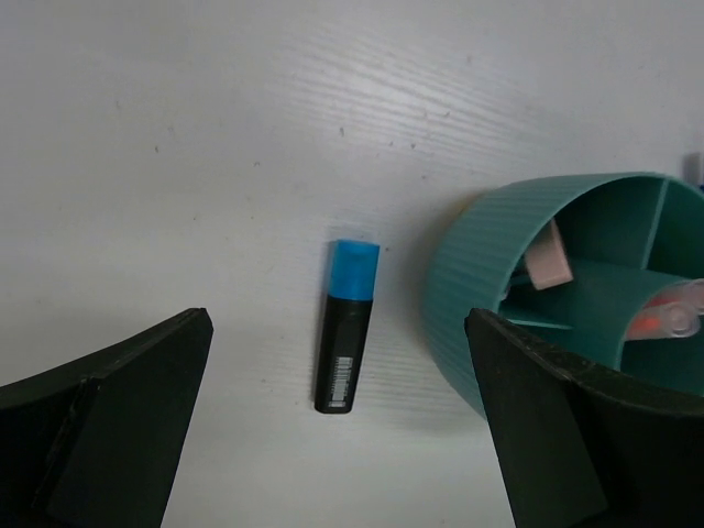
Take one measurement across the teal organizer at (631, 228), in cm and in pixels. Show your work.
Real size ≈ 11.8 cm
Edges: (424, 300), (677, 281)
Size in the image = √((677 - 424)² + (300 - 281)²) = 254 px
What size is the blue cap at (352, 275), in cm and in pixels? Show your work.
Real size ≈ 3.3 cm
Edges: (349, 300), (358, 242)
Size in the image = √((358 - 349)² + (300 - 242)²) = 59 px
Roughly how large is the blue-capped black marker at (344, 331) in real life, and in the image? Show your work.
Real size ≈ 10.3 cm
Edges: (332, 413), (358, 242)
Size in the image = √((358 - 332)² + (413 - 242)²) = 173 px
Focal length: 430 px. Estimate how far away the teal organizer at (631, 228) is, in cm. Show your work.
Distance from the camera = focal length × real size / size in the image = 430 × 11.8 / 254 = 20.0 cm
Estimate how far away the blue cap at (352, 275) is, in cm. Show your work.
Distance from the camera = focal length × real size / size in the image = 430 × 3.3 / 59 = 24.1 cm
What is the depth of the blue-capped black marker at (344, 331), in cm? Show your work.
Distance from the camera = focal length × real size / size in the image = 430 × 10.3 / 173 = 25.6 cm
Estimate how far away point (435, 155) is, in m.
0.259
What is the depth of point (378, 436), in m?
0.281
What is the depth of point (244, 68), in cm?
22.3
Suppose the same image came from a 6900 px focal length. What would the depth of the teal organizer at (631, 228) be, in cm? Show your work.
Distance from the camera = focal length × real size / size in the image = 6900 × 11.8 / 254 = 320.6 cm
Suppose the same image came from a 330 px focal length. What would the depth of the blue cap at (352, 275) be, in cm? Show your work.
Distance from the camera = focal length × real size / size in the image = 330 × 3.3 / 59 = 18.5 cm
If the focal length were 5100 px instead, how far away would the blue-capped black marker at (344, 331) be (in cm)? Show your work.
Distance from the camera = focal length × real size / size in the image = 5100 × 10.3 / 173 = 303.6 cm
